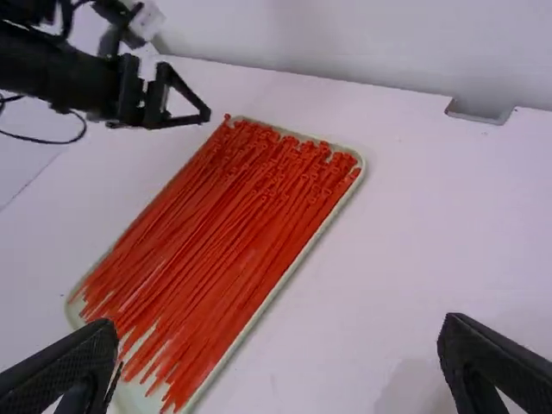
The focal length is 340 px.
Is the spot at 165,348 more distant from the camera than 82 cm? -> no
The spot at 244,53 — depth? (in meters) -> 0.651 m
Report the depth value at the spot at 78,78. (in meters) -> 0.314 m
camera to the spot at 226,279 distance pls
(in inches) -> 14.9 in
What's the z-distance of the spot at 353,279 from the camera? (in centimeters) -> 32.8 cm
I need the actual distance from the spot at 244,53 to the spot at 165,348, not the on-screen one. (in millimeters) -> 540 mm
